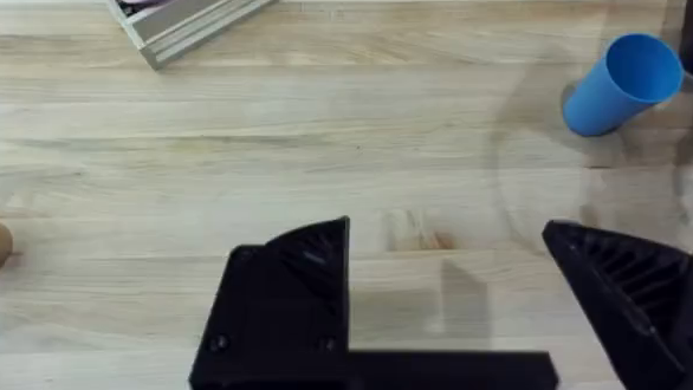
Is the grey tray at (195, 18) located more distant from the camera compared to the spot at pixel (477, 284)?
Options: No | Yes
Yes
Along the viewing direction, how far away is the spot at pixel (84, 127)?
Options: 85.3 centimetres | 29.8 centimetres | 50.4 centimetres | 17.6 centimetres
50.4 centimetres
Calculate the distance from the spot at pixel (427, 90) to the grey tray at (195, 18).
Options: 14.9 centimetres | 29.7 centimetres
29.7 centimetres
How far back from the lens is the spot at pixel (427, 90)?
Options: 36.8 centimetres | 104.2 centimetres | 73.7 centimetres | 52.1 centimetres
52.1 centimetres
